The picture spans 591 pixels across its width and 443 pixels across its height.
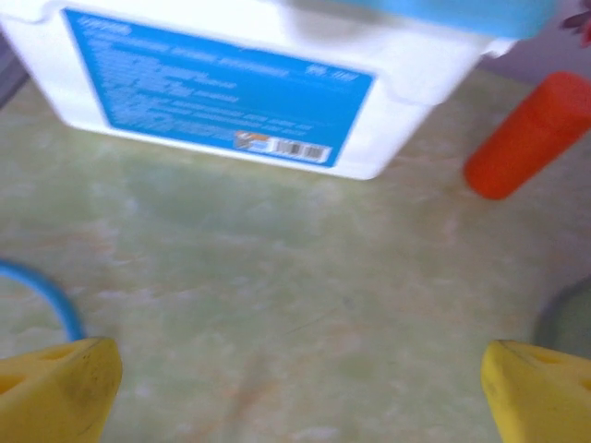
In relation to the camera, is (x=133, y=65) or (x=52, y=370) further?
(x=133, y=65)

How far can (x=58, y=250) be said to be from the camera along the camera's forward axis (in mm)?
248

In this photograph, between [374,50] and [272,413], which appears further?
[272,413]

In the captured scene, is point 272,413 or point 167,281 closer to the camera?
point 272,413

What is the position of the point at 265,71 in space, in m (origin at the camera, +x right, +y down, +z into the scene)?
(-0.018, -0.091, 0.221)

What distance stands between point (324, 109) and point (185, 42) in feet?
0.312

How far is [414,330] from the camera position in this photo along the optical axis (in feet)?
0.879

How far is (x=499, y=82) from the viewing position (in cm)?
44.8

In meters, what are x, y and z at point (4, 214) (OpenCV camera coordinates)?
(-0.205, -0.005, 0.253)

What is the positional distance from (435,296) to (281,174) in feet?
0.527

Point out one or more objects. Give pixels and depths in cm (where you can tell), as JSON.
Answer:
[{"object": "orange bottle", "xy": [531, 134], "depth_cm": 28.1}, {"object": "blue lid", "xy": [452, 13]}, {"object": "blue cable", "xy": [51, 299]}]

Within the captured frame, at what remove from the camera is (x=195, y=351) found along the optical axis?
0.765ft

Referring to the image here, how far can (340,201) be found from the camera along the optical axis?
0.313 meters

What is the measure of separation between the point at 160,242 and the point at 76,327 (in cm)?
7.5

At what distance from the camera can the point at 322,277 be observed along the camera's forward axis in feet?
0.904

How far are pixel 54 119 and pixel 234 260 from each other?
0.194m

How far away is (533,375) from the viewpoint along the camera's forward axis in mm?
73

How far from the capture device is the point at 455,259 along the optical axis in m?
0.306
